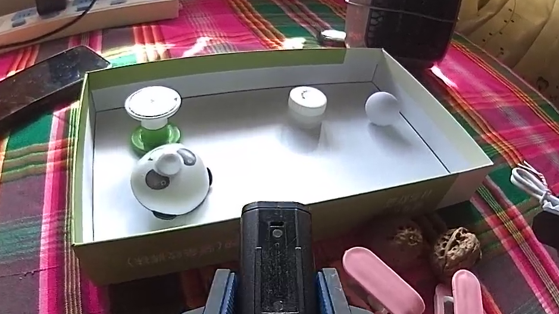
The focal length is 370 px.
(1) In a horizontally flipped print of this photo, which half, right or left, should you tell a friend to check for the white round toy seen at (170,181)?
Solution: right
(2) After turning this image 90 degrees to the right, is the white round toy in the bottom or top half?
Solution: top
